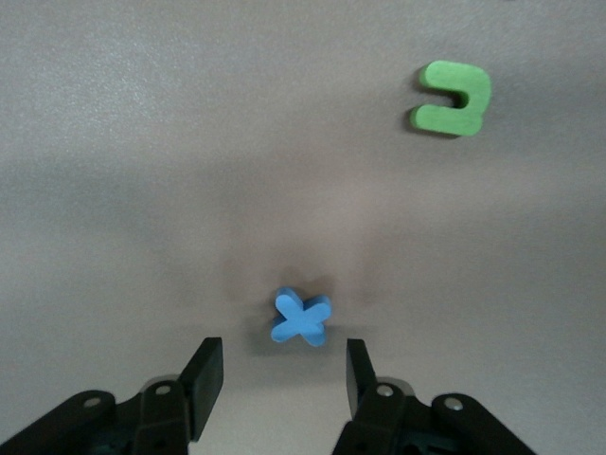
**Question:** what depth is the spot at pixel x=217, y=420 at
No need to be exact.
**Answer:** roughly 18 cm

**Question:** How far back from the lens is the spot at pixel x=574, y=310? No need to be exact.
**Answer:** roughly 16 cm

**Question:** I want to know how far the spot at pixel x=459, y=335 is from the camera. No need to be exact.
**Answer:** roughly 16 cm

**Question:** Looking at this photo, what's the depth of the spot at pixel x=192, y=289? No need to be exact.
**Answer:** roughly 16 cm

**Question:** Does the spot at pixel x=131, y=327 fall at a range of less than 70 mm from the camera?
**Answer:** nope

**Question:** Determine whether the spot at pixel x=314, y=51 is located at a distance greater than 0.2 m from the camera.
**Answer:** nope

